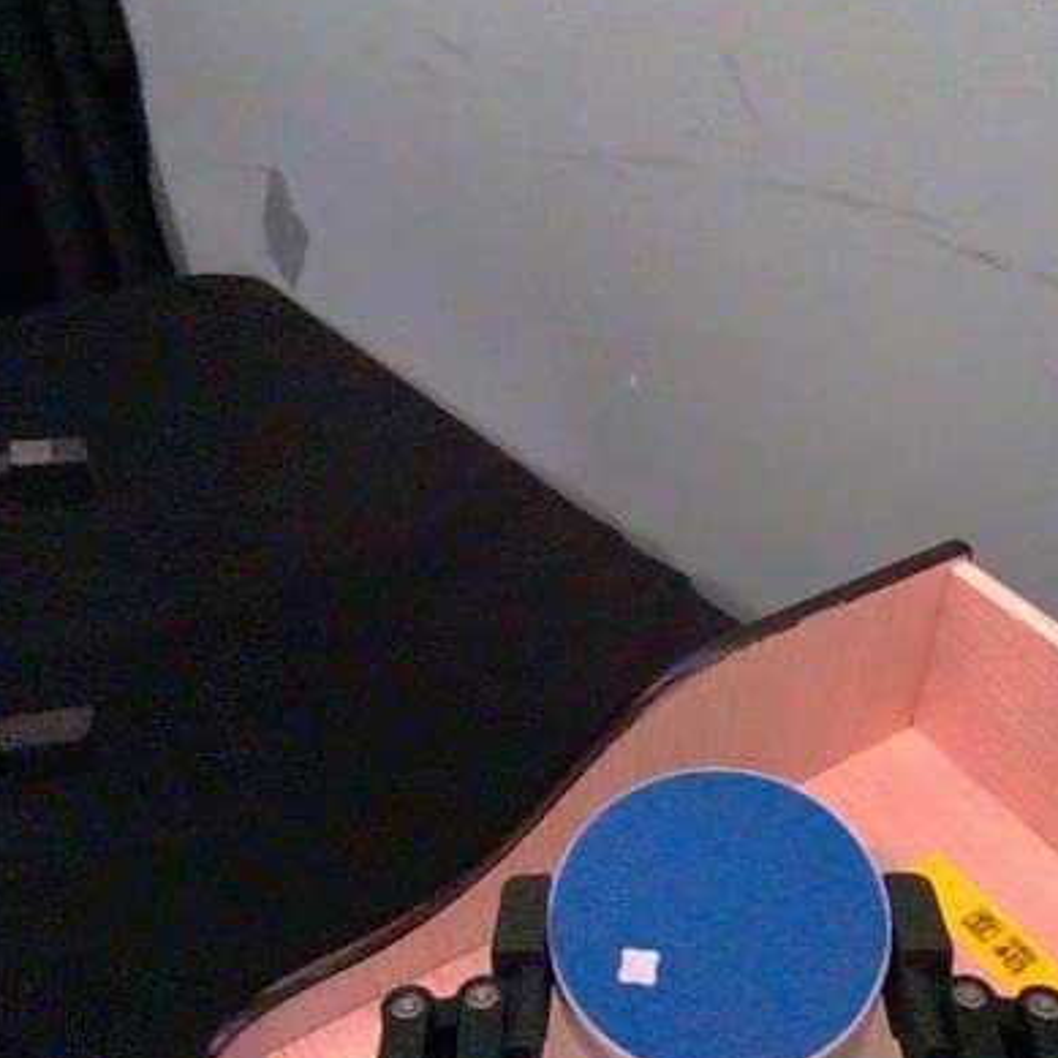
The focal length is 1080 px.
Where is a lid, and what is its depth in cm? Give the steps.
Location: (722, 923)
Edges: (548, 927), (890, 927)
Size in the image = 890 − 548 = 342 px
Actual size ≈ 4.6 cm
Distance = focal length × actual size / size in the image = 1080 × 4.6 / 342 = 14.5 cm
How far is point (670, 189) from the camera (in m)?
0.384
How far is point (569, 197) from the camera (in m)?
0.432
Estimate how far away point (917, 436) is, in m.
0.340
